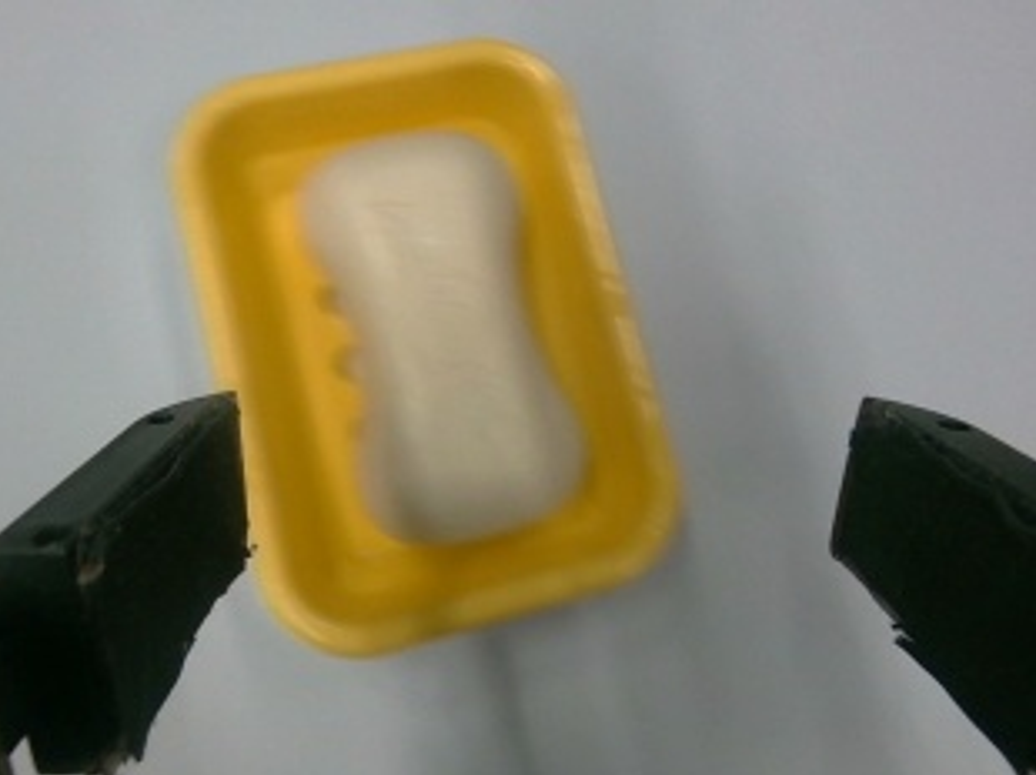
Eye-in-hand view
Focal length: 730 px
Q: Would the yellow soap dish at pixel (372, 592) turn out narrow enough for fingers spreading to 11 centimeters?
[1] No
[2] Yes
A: 2
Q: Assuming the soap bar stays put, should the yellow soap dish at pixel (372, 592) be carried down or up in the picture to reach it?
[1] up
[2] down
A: 1
